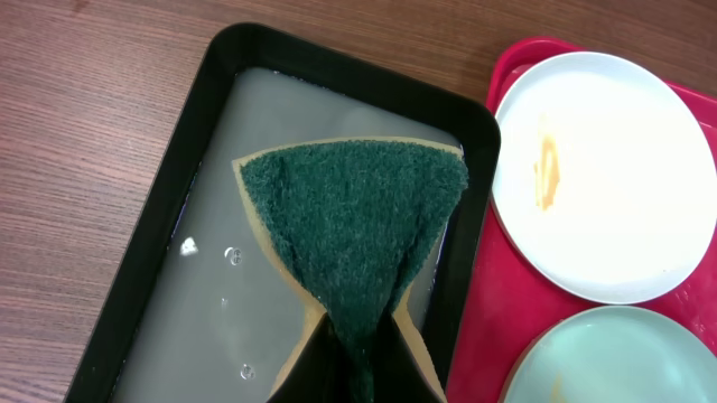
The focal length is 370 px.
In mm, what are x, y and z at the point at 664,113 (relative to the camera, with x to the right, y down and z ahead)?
(240, -70, 282)

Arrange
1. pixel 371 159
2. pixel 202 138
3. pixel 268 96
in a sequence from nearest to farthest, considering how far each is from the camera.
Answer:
pixel 371 159, pixel 202 138, pixel 268 96

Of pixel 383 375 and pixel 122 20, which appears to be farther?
pixel 122 20

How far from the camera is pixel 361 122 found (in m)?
0.258

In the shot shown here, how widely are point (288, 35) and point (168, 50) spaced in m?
0.095

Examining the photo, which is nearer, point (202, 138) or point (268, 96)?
point (202, 138)

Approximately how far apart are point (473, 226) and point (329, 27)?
17.9cm

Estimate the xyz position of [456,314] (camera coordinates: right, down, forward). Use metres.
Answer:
(0.058, 0.066, 0.216)

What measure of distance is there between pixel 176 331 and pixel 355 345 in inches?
7.21

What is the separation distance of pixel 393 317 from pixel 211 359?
179 mm

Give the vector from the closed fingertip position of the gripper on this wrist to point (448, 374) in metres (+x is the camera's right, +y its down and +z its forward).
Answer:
(0.052, 0.065, 0.112)

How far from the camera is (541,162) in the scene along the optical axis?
274 millimetres

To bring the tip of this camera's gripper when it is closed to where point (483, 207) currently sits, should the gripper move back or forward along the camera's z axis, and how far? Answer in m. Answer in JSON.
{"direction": "forward", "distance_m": 0.131}

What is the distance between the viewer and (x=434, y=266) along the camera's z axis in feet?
0.822

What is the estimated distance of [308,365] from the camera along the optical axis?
0.066 meters

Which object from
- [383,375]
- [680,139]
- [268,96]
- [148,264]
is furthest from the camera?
[680,139]

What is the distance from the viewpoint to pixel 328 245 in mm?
87

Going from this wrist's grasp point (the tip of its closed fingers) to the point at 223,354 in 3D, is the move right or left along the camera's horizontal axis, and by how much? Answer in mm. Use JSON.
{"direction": "left", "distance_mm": 83}

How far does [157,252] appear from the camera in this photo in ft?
0.707

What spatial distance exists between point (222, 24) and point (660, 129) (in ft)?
1.127

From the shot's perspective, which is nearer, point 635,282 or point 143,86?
point 143,86

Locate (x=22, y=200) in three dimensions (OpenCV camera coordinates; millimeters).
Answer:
(-207, -1, 221)

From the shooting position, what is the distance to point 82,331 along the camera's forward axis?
21.5 centimetres

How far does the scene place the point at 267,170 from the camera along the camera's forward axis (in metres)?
0.087

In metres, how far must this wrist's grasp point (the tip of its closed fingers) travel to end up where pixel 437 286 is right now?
0.159

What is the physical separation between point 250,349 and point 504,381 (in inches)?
6.78

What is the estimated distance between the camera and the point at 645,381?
0.258 metres
